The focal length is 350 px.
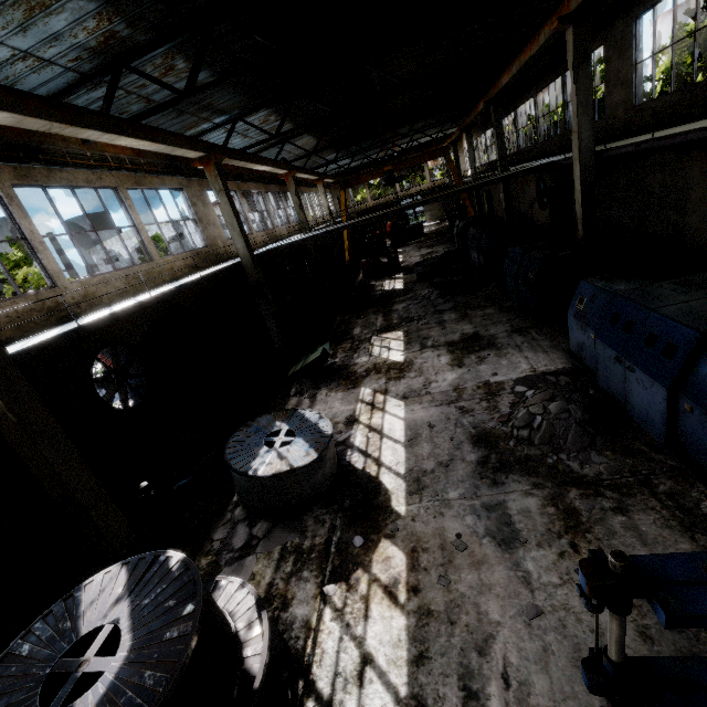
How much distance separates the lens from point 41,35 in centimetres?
728

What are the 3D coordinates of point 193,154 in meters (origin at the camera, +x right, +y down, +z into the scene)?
(-5.44, -6.80, 12.05)

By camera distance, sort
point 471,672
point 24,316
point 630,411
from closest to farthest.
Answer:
1. point 471,672
2. point 630,411
3. point 24,316

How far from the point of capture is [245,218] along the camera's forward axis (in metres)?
21.7

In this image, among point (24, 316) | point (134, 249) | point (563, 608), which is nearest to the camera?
point (563, 608)

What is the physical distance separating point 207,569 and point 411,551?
3.40m

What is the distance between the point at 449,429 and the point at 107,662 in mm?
5992

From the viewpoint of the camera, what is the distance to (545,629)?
3785mm

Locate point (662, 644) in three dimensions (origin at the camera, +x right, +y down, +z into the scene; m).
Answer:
(2.98, 2.81, 3.41)

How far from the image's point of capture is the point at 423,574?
469 cm

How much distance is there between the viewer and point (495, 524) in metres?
5.05

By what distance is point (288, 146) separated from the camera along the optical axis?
77.5 feet

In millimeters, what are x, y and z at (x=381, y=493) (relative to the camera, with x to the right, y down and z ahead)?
(496, 2458, 6219)

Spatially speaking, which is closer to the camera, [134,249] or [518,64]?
[518,64]

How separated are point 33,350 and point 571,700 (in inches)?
355

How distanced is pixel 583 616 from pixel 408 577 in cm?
198

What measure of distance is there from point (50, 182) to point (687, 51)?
104ft

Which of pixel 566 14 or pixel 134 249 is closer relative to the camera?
pixel 566 14

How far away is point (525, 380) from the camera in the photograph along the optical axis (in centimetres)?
805

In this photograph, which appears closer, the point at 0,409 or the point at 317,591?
the point at 317,591

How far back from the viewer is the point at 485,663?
12.0 feet

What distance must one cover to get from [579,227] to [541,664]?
1315 centimetres

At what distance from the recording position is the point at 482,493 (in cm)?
561
